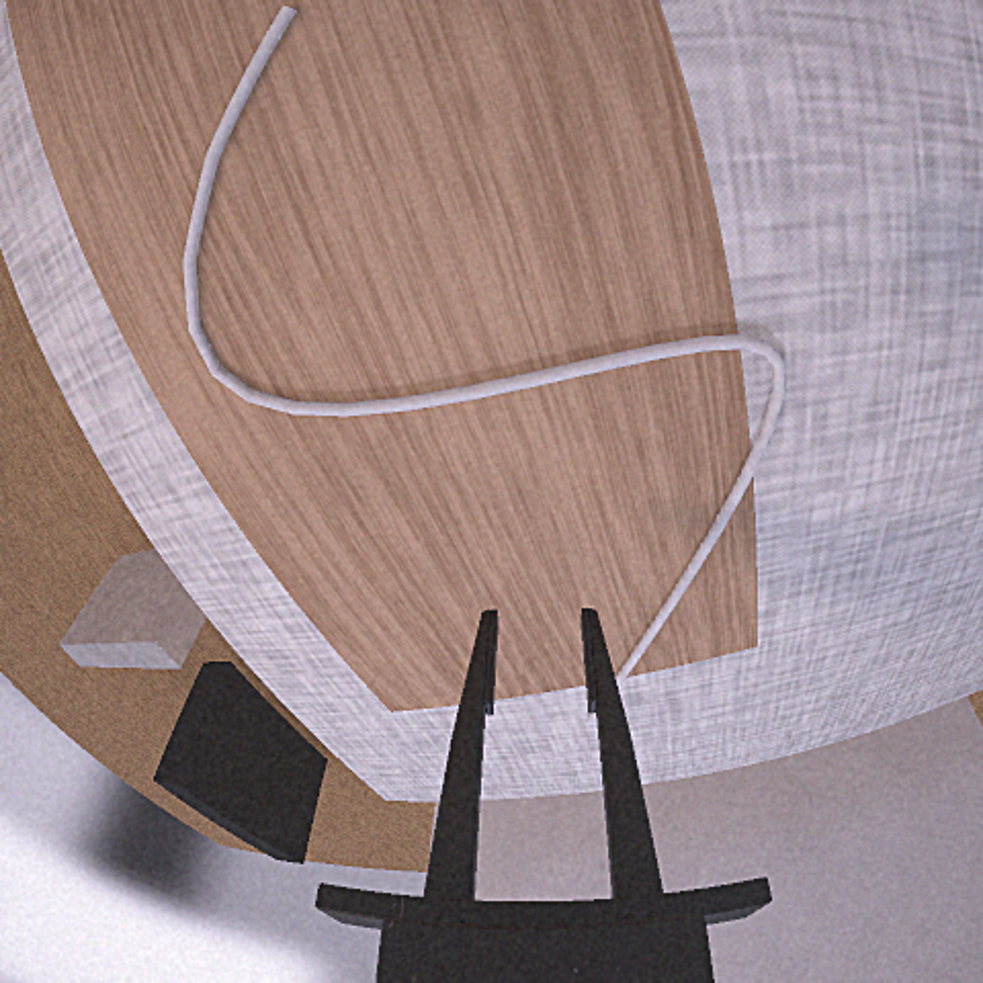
Determine the left-right offset of the surface at (37, 205) from the fingertips. Roughly is fine. Answer: left 9 in
Looking at the image, is the surface at (603, 570) situated on the gripper's left or right? Answer: right
Check whether the surface at (703, 533) sits less than 2.3 in away from the jaw tips. Answer: no
How far forward along the tool axis does the surface at (37, 205) sit relative to the gripper's fingertips? Roughly is fine. Answer: approximately 3 in
